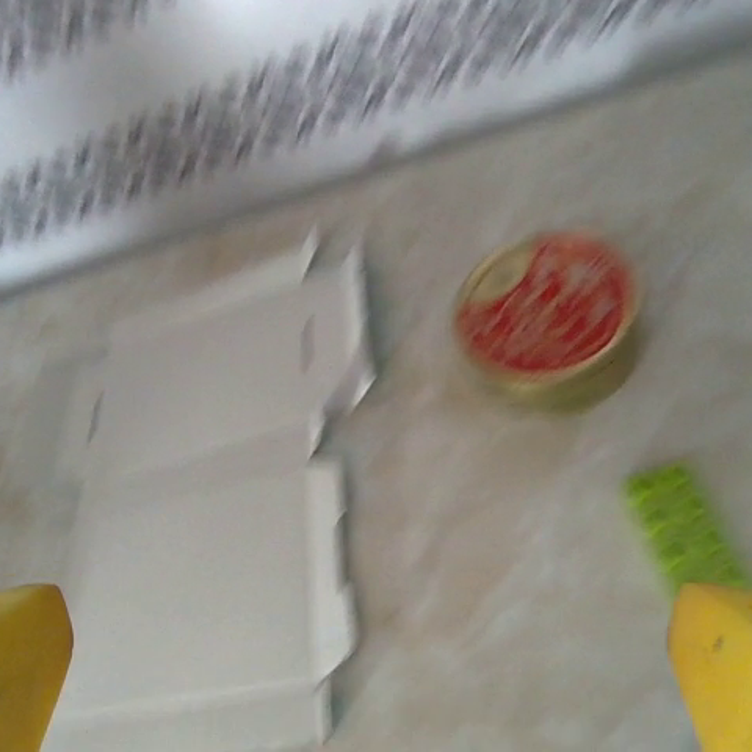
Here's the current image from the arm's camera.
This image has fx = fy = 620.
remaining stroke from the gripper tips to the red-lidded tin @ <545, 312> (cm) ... 23.9
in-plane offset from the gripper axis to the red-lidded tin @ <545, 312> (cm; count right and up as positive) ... [+9.4, -3.5]
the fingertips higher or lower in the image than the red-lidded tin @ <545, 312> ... lower
